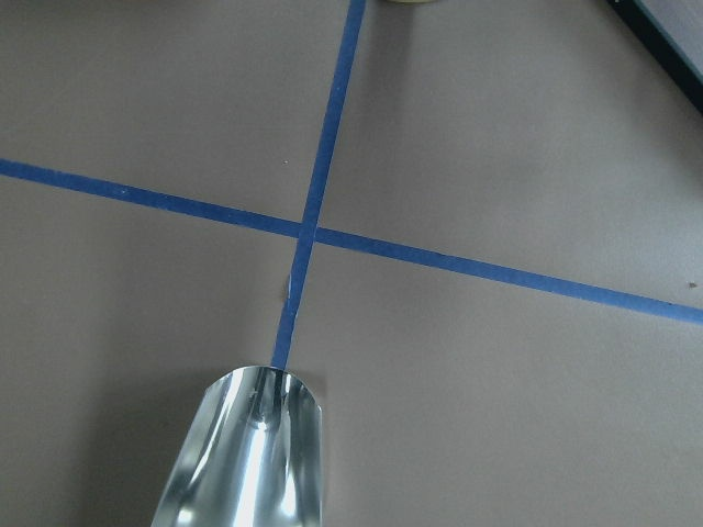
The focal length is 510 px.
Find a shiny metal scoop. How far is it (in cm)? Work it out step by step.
Pixel: (247, 463)
Edges: (182, 446), (320, 446)
Size in pixels = 320 − 182 = 138 px
Physical size ≈ 8.2 cm
Depth = focal length × physical size / size in pixels = 510 × 8.2 / 138 = 30.3 cm
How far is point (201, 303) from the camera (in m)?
0.324
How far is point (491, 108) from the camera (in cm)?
33.4
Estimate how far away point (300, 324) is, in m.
0.328
